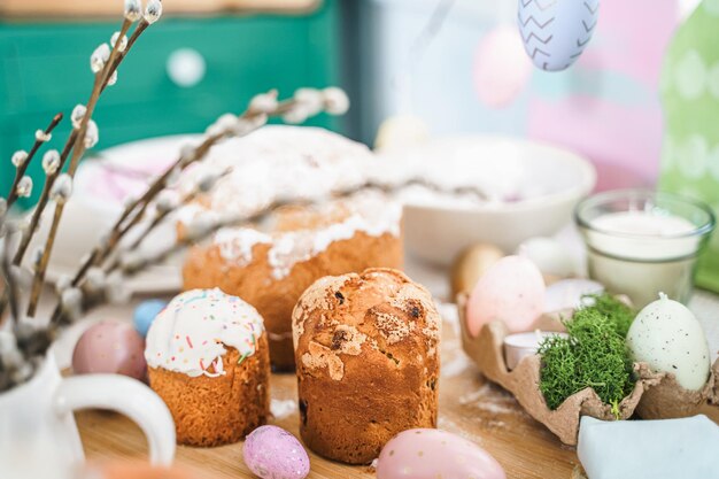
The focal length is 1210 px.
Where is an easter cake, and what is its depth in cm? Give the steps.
Position in the image: (291, 230)
Opposite edges: (226, 292), (364, 147)
Size in the image = √((364 − 226)² + (292 − 147)²) = 200 px
True size ≈ 12.5 cm
Depth = focal length × true size / size in the image = 1210 × 12.5 / 200 = 75.6 cm
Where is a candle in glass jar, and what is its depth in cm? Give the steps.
Position in the image: (643, 241)
Opposite edges: (579, 229), (700, 252)
Size in the image = √((700 − 579)² + (252 − 229)²) = 123 px
True size ≈ 8.0 cm
Depth = focal length × true size / size in the image = 1210 × 8.0 / 123 = 78.7 cm
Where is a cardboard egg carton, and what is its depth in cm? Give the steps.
Position in the image: (586, 400)
Opposite edges: (464, 349), (717, 402)
Size in the image = √((717 − 464)² + (402 − 349)²) = 258 px
True size ≈ 14.2 cm
Depth = focal length × true size / size in the image = 1210 × 14.2 / 258 = 66.6 cm
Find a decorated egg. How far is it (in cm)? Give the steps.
Position in the image: (671, 342)
Opposite edges: (642, 309), (705, 383)
Size in the image = √((705 − 642)² + (383 − 309)²) = 97 px
True size ≈ 5.3 cm
Depth = focal length × true size / size in the image = 1210 × 5.3 / 97 = 66.1 cm
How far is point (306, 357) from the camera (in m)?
0.661
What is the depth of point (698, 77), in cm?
81.2
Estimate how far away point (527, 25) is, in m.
0.673
